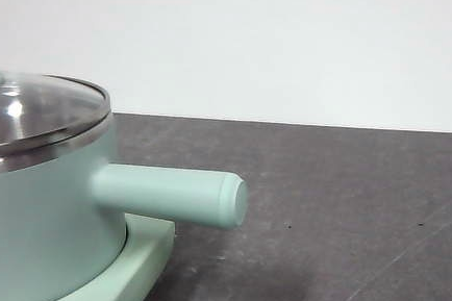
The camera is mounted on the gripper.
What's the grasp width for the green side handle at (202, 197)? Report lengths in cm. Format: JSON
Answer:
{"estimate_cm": 2.8}
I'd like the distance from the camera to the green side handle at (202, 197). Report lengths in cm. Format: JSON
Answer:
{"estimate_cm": 24.7}
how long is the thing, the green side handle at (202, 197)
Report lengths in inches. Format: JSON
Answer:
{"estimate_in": 3.4}
